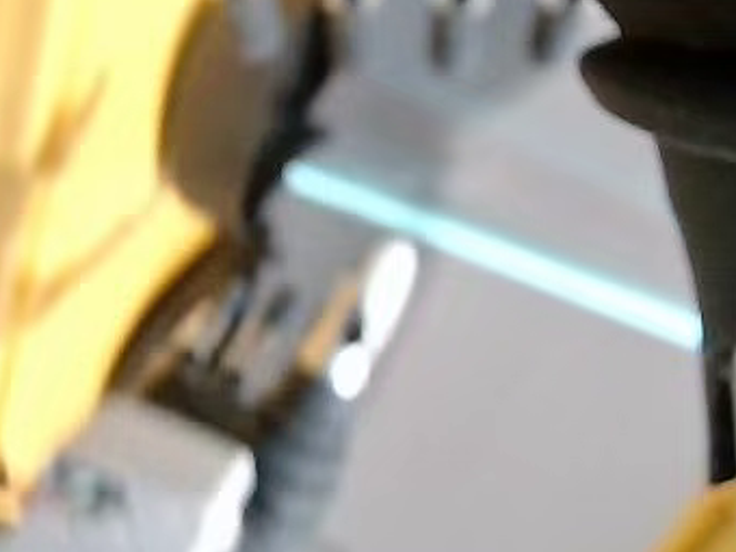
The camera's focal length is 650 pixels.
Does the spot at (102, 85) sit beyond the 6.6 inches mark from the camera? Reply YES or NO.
YES.
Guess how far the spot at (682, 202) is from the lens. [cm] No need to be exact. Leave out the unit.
6
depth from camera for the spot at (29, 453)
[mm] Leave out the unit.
336
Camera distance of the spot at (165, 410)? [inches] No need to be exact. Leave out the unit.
9
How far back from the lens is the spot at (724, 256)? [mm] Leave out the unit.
61
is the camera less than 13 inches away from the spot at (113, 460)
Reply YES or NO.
YES.
